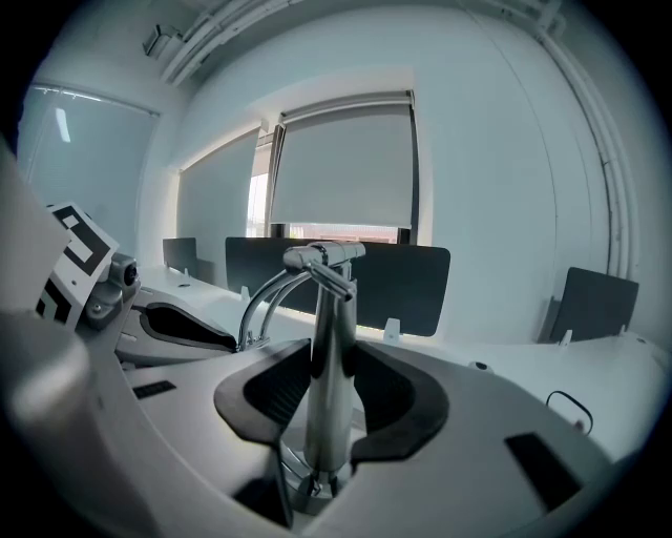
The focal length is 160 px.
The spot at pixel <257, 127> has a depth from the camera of 29.5in.
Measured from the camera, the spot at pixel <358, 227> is 30.8in away.
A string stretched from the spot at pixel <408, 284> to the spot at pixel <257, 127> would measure 47.1in.
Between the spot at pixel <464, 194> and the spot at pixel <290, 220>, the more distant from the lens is the spot at pixel <290, 220>.
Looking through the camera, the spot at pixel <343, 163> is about 26.4in away.
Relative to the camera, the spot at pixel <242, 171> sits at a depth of 31.7in.
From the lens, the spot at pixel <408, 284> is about 14.9in away.
